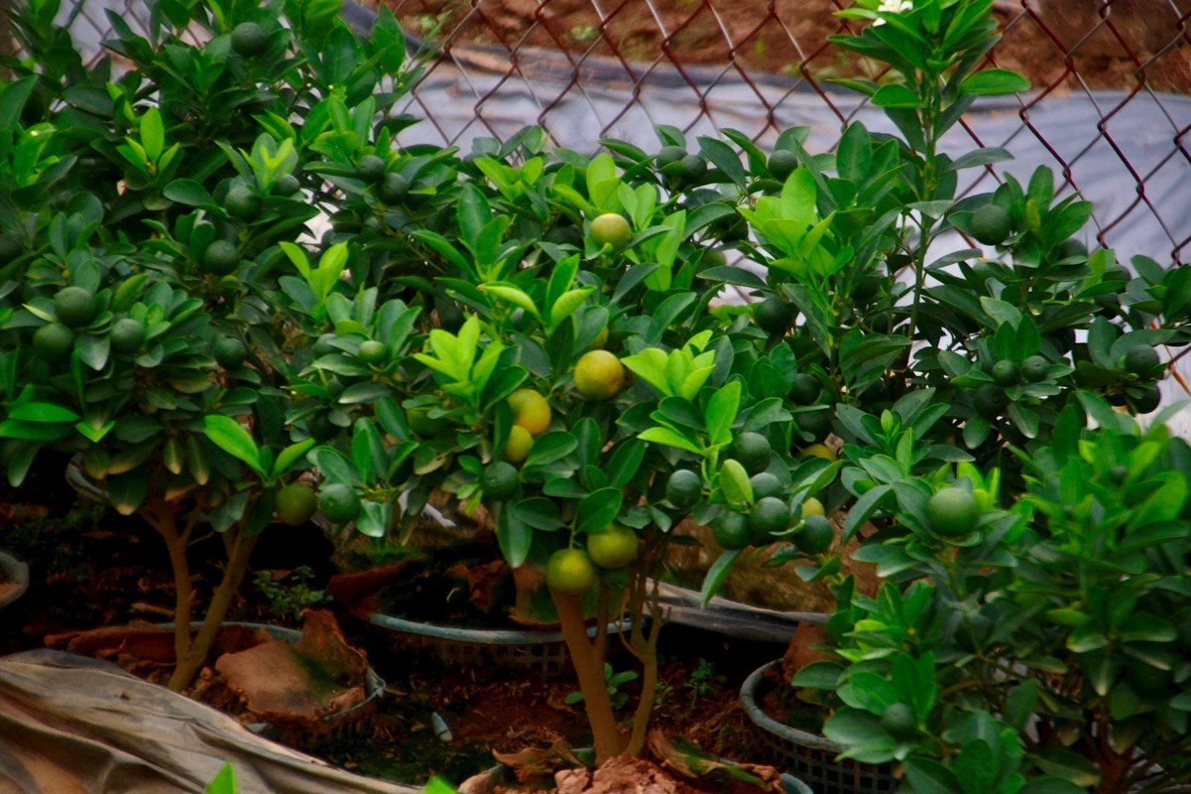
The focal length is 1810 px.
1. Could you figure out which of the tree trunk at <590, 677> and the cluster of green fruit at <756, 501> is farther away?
the tree trunk
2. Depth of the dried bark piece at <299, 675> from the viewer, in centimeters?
149.4 centimeters
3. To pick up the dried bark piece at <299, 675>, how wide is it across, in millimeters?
96 millimeters
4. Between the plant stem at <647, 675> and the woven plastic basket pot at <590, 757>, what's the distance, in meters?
0.077 meters
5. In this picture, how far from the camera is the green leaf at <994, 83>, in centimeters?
126.8 centimeters
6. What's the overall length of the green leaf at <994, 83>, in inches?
1.9 inches
